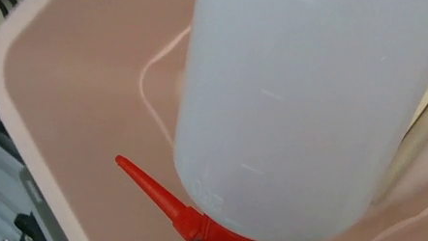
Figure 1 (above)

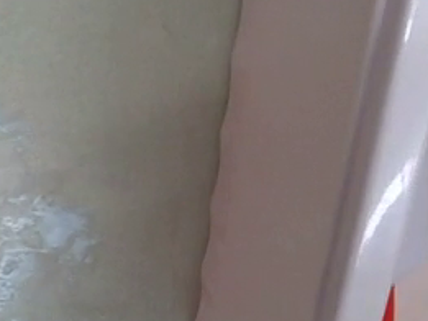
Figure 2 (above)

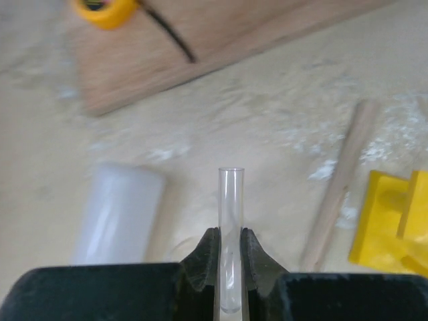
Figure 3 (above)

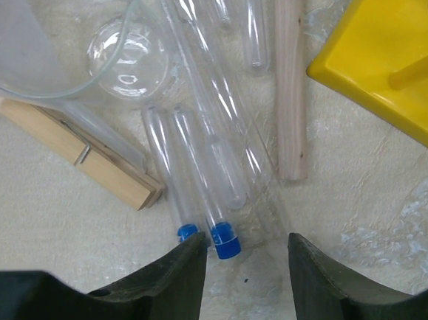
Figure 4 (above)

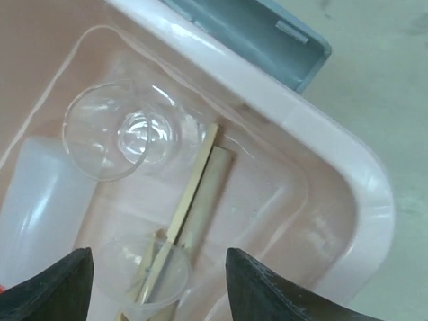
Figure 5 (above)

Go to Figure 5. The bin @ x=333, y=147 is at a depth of 12.9 centimeters.
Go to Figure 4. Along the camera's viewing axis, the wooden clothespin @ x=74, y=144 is 16.8 centimeters out.
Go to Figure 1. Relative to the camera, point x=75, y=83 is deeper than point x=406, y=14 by 17.8 centimeters.
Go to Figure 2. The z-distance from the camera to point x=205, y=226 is 30.8 centimeters.
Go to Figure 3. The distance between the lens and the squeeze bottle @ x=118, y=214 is 23.7 centimeters.
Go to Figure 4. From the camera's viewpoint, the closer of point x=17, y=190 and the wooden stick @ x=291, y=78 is the wooden stick @ x=291, y=78.
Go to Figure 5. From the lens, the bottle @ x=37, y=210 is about 26.2 centimeters away.
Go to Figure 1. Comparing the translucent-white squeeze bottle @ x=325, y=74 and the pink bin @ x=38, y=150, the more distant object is the pink bin.
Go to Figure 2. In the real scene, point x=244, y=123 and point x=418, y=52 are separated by 11.8 centimeters, point to point.
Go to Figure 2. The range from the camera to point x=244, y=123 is 26.0 centimeters.
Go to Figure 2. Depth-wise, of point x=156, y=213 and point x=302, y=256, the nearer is point x=302, y=256.
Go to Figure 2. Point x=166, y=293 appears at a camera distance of 31.1 centimeters.
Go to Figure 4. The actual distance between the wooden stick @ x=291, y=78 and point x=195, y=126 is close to 5.6 centimeters.
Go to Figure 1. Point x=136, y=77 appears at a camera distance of 30.2 centimeters.
